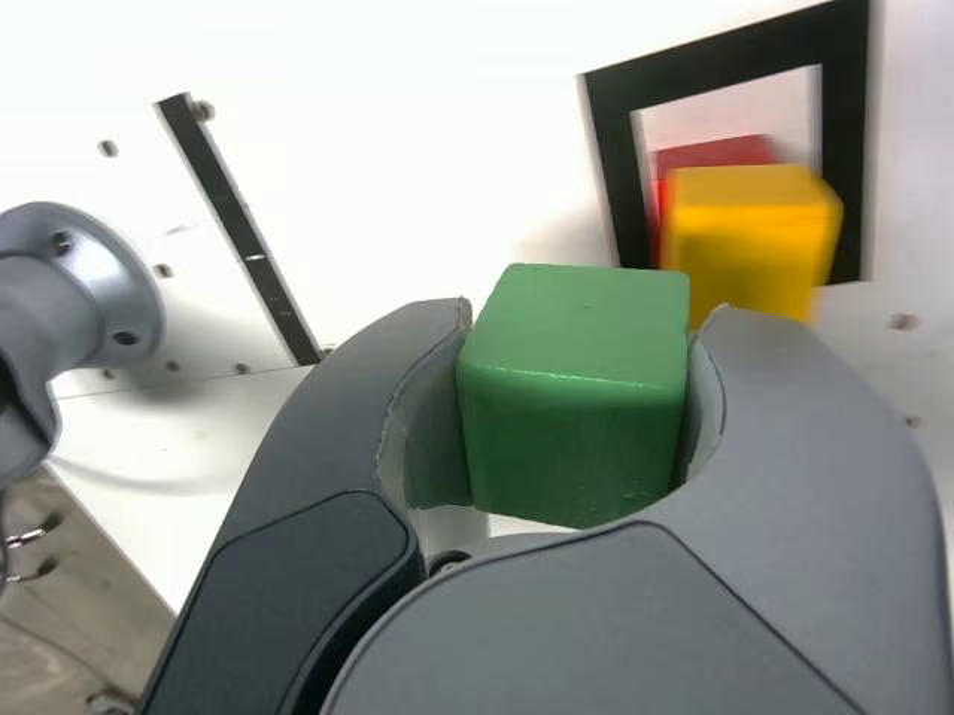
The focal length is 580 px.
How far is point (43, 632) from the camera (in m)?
2.631
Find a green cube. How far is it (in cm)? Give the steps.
Position in the image: (574, 395)
Opposite edges: (458, 390), (684, 403)
Apparent span = sqrt((684 - 458)**2 + (403 - 390)**2) = 226 px
Actual span ~ 3.7 cm
Distance from the camera = focal length * actual span / apparent span = 580 * 3.7 / 226 = 9.5 cm
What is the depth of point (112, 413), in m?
0.406
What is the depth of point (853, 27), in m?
0.193
